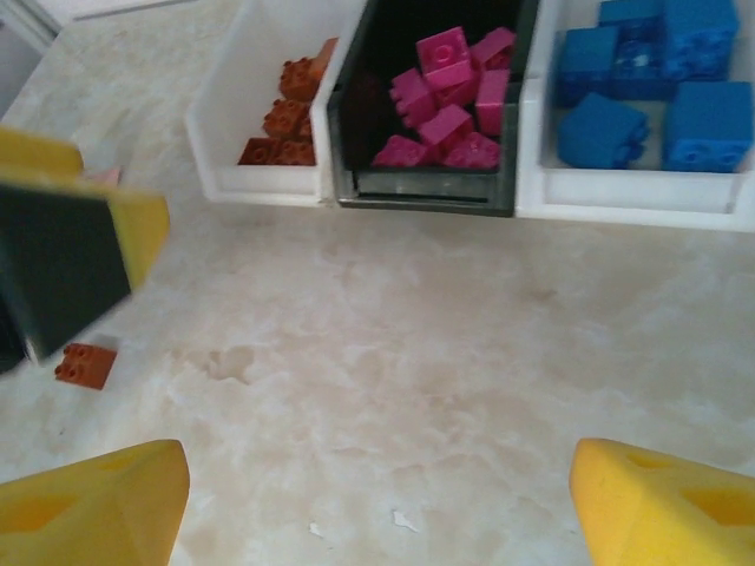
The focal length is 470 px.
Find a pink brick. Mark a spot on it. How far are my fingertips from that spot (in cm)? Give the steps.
Where the fingertips would meet: at (380, 463), depth ≈ 9.3 cm
Pink brick: at (491, 94), depth ≈ 31.2 cm
Ahead = object depth − fingertip depth = 31.2 − 9.3 = 21.9 cm
Right of the fingertips ≈ 7.6 cm
Down from the fingertips ≈ -16.6 cm
Total distance = √(ahead² + right² + down²) = √(21.9² + 7.6² + (-16.6)²) = 28.5 cm
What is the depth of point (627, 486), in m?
0.075
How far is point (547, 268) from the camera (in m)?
0.286
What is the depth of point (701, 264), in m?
0.258
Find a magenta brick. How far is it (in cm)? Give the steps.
Position in the image: (444, 52)
Opposite edges: (437, 35), (453, 84)
Size in the image = √((453 − 437)² + (84 − 35)²) = 52 px
Physical size ≈ 3.8 cm
Distance = focal length × physical size ÷ size in the image = 470 × 3.8 ÷ 52 = 34.3 cm
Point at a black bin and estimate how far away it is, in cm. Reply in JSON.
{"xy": [362, 117], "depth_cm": 31.9}
